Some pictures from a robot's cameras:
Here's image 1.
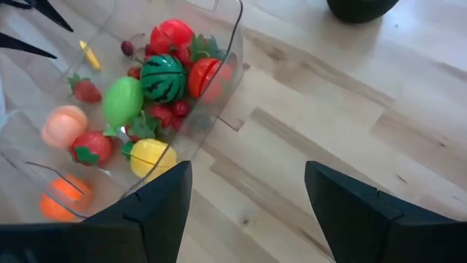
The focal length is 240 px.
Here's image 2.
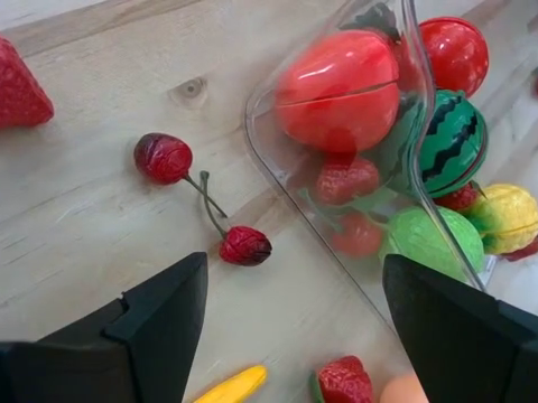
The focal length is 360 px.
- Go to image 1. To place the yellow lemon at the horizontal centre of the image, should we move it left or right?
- right
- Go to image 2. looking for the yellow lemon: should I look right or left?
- right
